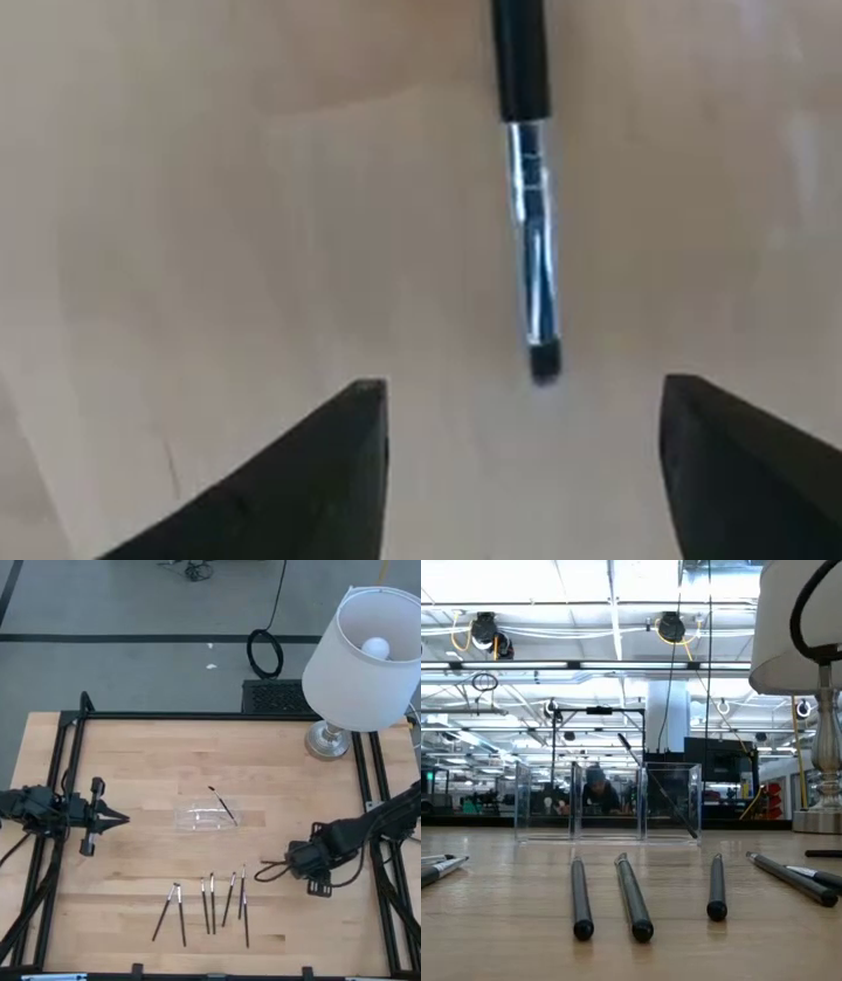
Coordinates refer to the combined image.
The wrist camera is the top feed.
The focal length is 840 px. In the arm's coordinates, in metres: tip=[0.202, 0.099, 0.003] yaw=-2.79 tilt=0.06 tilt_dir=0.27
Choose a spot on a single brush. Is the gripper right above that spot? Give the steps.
Single brush: pixel (514, 27)
Spot straight below the gripper: (515, 369)
Error right in the image ≈ -0.002 m
Error up in the image ≈ 0.047 m
Image right, in the arm's axes = (cos(yaw), sin(yaw)) = (cos(-2.79), sin(-2.79)) = (-0.939, -0.344)
Image up, in the arm's axes = (-sin(yaw), cos(yaw)) = (0.344, -0.939)
Move = error right · image right + error up · image up = -0.002 · (-0.939, -0.344) + 0.047 · (0.344, -0.939) = (0.018, -0.043) m
New position = tip + move = (0.202, 0.099) + (0.018, -0.043) = (0.220, 0.056) m
Distance to move = √(0.018² + (-0.043)²) = 0.047 m
Lined up (within 0.02 m)? 0.047 ≥ 0.02, so no
